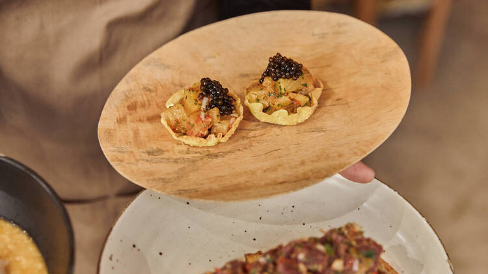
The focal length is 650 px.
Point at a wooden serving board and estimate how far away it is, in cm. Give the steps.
Position in the image: (259, 143)
Edge pixels: (101, 141), (408, 71)
Size in pixels = √((408 − 101)² + (141 − 71)²) = 315 px
Real size ≈ 22.9 cm
Depth = focal length × real size ÷ size in pixels = 650 × 22.9 ÷ 315 = 47.3 cm
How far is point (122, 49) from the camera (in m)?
0.548
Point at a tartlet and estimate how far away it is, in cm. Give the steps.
Position in the image: (202, 113)
Edge pixels: (161, 121), (243, 108)
Size in pixels = √((243 − 161)² + (121 − 108)²) = 83 px
Real size ≈ 6.1 cm
Depth = focal length × real size ÷ size in pixels = 650 × 6.1 ÷ 83 = 47.8 cm
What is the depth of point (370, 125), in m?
0.453
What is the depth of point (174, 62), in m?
0.510
